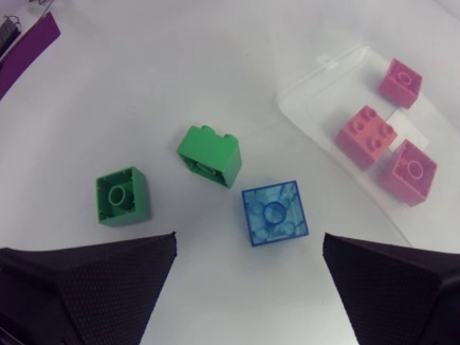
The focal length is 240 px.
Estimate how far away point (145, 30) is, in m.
0.222
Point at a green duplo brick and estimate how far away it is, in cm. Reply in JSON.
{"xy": [122, 191], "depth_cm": 14.1}
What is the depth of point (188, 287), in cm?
13.7
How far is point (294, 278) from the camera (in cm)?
13.8
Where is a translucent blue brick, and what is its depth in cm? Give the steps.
Pixel: (273, 202)
Edge pixels: (247, 218), (302, 208)
Span in pixels = √((302 - 247)² + (218 - 208)²) = 56 px
Actual span ≈ 3.1 cm
Distance from the camera = focal length · actual span / span in pixels = 240 · 3.1 / 56 = 13.3 cm
